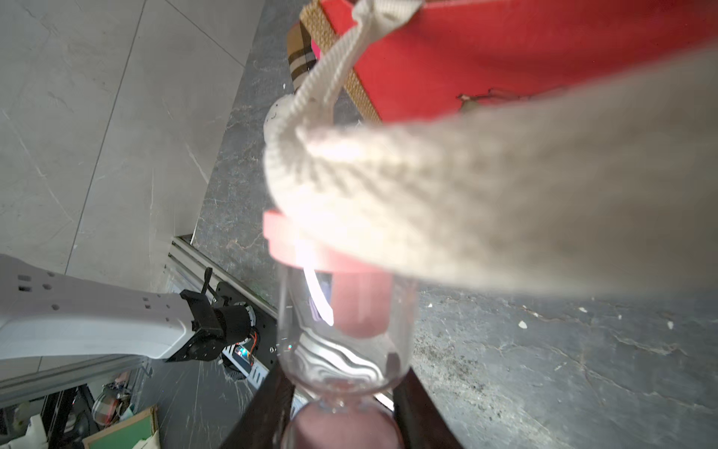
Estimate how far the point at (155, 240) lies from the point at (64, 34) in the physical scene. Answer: About 37.5 cm.
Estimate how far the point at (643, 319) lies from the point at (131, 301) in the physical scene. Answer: About 52.7 cm.
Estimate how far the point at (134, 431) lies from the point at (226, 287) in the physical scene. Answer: About 40.3 cm.
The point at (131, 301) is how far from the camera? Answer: About 28.5 cm.
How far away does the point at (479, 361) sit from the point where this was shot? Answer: About 29.6 cm.
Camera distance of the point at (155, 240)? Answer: About 59.8 cm.
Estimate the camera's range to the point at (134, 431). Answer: About 56.8 cm.
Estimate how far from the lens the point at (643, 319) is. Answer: About 23.8 cm.
